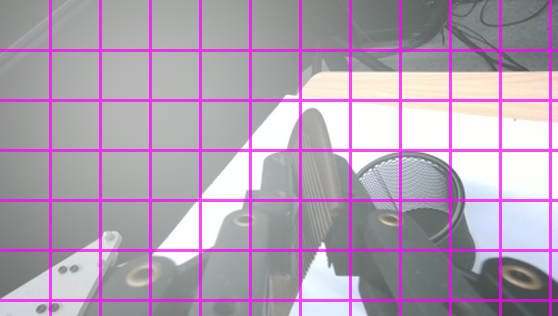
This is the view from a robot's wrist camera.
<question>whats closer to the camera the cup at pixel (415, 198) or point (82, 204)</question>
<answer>The cup at pixel (415, 198).</answer>
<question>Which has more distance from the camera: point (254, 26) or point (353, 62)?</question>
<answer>Point (353, 62).</answer>
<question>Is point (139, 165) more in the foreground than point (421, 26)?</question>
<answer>Yes.</answer>
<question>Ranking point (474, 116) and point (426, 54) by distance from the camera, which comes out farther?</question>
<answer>Point (426, 54).</answer>
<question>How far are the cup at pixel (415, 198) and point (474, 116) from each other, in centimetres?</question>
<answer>14 cm.</answer>
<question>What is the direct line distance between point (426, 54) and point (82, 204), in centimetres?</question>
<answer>164 cm.</answer>
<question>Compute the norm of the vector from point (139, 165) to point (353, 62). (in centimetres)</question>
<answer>126 cm.</answer>
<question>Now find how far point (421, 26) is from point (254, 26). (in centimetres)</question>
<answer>85 cm.</answer>
